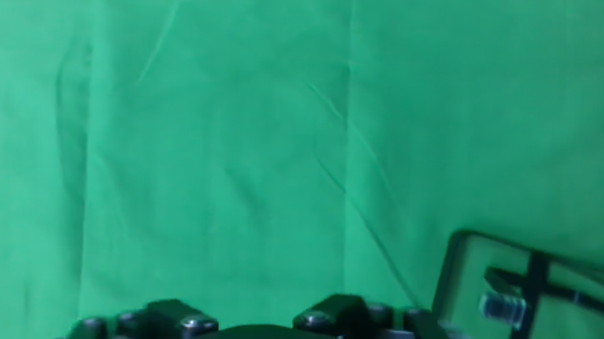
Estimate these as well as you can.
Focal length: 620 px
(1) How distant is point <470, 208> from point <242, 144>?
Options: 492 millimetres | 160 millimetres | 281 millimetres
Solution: 160 millimetres
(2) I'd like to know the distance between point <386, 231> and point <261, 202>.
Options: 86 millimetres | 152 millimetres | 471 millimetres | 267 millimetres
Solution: 86 millimetres
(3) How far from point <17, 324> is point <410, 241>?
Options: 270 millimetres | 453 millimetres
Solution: 270 millimetres
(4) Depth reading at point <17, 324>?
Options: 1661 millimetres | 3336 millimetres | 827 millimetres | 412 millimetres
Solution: 412 millimetres
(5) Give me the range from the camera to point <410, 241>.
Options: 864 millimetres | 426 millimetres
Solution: 426 millimetres
